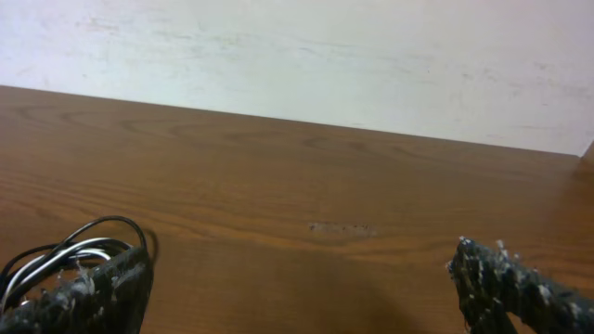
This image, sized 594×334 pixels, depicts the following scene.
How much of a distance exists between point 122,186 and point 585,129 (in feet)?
2.545

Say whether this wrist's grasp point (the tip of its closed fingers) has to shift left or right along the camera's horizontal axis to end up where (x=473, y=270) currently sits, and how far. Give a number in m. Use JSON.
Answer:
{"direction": "right", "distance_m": 0.051}

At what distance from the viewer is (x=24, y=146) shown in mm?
432

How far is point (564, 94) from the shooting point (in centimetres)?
52.2

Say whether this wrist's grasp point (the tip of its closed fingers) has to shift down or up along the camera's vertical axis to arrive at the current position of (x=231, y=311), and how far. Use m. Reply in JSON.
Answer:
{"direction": "down", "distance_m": 0.089}

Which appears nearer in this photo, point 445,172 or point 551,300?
point 551,300

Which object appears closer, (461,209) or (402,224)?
(402,224)

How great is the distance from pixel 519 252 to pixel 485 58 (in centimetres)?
32.8

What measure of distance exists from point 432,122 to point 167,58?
1.664 ft

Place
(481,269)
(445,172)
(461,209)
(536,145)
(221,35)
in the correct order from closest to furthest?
(481,269)
(461,209)
(445,172)
(221,35)
(536,145)

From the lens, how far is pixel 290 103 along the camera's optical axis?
22.51 inches

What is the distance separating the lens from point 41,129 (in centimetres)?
47.7

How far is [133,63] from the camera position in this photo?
0.566m

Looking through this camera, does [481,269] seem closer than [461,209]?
Yes

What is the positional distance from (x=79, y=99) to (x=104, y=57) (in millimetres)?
100

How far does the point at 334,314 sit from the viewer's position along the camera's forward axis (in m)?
0.261

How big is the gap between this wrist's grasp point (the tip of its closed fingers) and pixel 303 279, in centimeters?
20.8

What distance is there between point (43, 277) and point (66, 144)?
0.850 feet

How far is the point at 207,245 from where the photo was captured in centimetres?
31.3

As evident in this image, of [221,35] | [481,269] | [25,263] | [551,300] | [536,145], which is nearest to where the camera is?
[551,300]

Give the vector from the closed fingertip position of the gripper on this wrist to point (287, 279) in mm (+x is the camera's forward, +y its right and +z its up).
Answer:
(192, -7, -74)

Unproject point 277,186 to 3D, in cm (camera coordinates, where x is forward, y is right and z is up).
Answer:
(41.1, -2.2, -2.7)

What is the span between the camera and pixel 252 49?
1.746ft

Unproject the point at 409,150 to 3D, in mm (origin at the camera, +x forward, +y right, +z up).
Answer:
(541, 207, 27)

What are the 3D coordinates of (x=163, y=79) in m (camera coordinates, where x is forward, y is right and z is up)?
(0.575, -0.250, 0.166)

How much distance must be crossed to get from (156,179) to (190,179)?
4.4cm

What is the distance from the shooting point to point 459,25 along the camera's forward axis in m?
0.484
